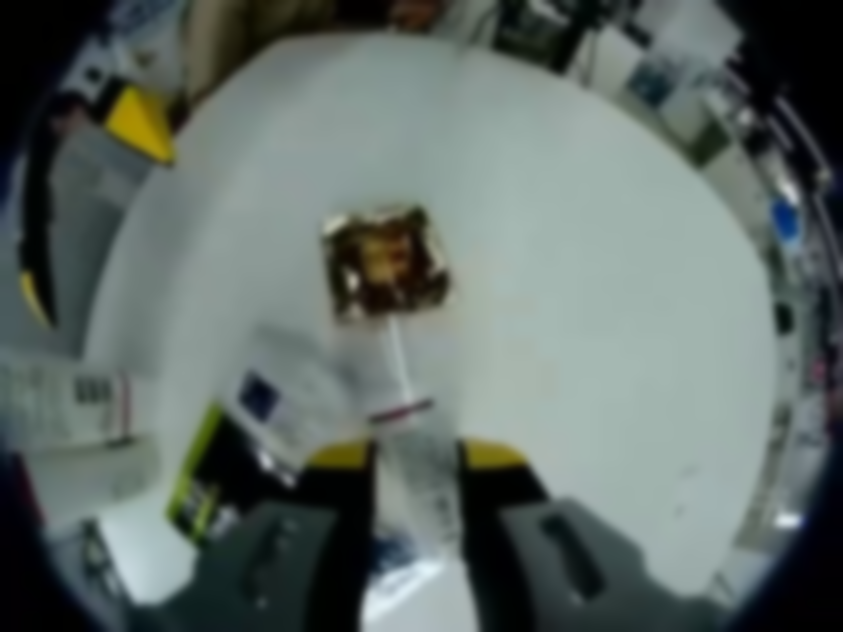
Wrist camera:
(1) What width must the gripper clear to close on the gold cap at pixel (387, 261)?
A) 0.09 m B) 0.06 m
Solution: B
